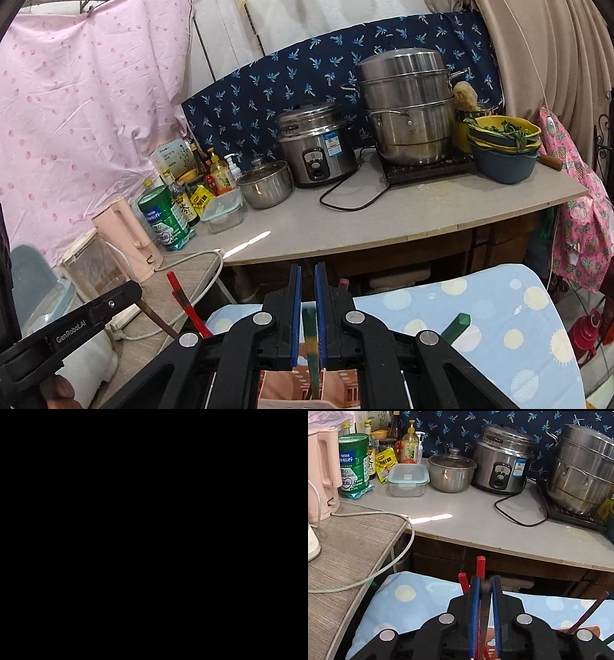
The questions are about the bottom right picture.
Q1. For this photo, is the side table at pixel (337, 553) or the rice cooker at pixel (501, 461) closer to the camera? Tell me briefly.
A1. The side table is nearer.

Q2. For this photo, is the surface at (321, 521) or the surface at (580, 501) closer to the camera? Tell me briefly.
A2. The surface at (321, 521) is nearer.

Q3. For this photo, is the surface at (407, 594) or the surface at (553, 509) closer to the camera? Tell me briefly.
A3. The surface at (407, 594) is nearer.

Q4. For this photo, is the counter at pixel (485, 521) or the surface at (481, 423) closer to the camera? Tell me briefly.
A4. The counter at pixel (485, 521) is nearer.

Q5. For this photo, is the surface at (385, 501) or the surface at (557, 557) closer to the camera? Tell me briefly.
A5. The surface at (557, 557) is nearer.

